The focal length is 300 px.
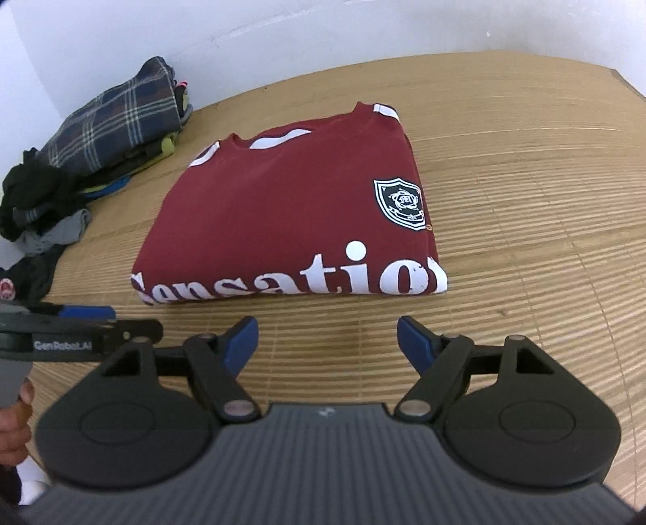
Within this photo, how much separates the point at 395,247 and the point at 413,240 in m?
0.013

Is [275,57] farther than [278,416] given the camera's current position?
Yes

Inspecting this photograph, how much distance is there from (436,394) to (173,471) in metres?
0.061

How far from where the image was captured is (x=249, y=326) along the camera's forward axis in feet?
0.400

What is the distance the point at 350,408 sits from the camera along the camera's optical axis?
6.2 cm

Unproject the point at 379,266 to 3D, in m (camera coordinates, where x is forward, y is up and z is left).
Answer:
(0.193, 0.008, -0.032)

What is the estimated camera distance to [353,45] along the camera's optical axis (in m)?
0.505

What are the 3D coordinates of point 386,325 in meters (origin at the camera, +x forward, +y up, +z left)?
(0.211, -0.033, -0.041)

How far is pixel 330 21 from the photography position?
467 millimetres

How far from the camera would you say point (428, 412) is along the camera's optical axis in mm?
60

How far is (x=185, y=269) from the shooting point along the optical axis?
22.3 centimetres

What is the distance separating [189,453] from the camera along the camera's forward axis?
4.6 centimetres

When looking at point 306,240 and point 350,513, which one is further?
point 306,240

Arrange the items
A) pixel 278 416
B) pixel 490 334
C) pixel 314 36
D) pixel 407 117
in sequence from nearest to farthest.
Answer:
pixel 278 416 → pixel 490 334 → pixel 407 117 → pixel 314 36

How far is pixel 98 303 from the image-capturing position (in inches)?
12.89

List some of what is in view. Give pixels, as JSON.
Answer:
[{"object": "maroon sweatshirt", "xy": [291, 201]}, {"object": "plaid shirt", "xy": [117, 120]}, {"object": "white lettering", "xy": [287, 281]}, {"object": "crest", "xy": [399, 204]}]

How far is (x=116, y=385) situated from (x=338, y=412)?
5.8 centimetres

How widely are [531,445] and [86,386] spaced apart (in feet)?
0.357
